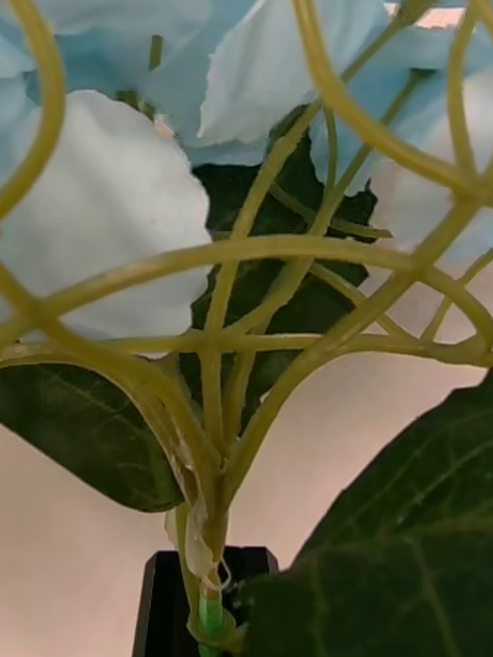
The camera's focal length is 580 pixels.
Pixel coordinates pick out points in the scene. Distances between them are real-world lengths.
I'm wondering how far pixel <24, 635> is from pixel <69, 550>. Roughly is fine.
About 3 centimetres.

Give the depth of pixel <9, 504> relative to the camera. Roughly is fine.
The camera is 16 centimetres from pixel <9, 504>.

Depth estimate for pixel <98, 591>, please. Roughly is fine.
Somewhere near 16 centimetres.

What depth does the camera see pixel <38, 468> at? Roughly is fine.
Looks like 16 centimetres.

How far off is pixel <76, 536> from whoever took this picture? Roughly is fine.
The depth is 16 centimetres.

